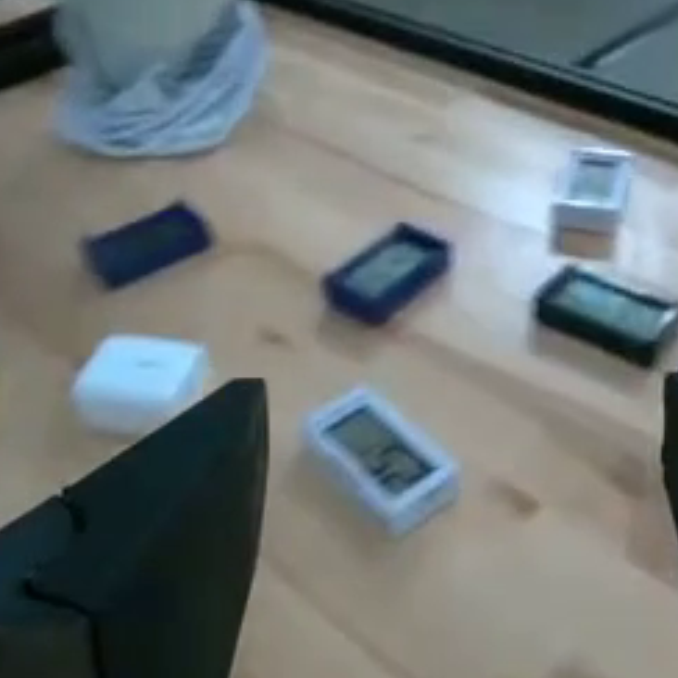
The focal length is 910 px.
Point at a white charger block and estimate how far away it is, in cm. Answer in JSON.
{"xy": [140, 379], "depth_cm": 37.7}
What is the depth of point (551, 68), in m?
0.614
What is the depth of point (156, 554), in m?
0.069
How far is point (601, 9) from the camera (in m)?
2.865
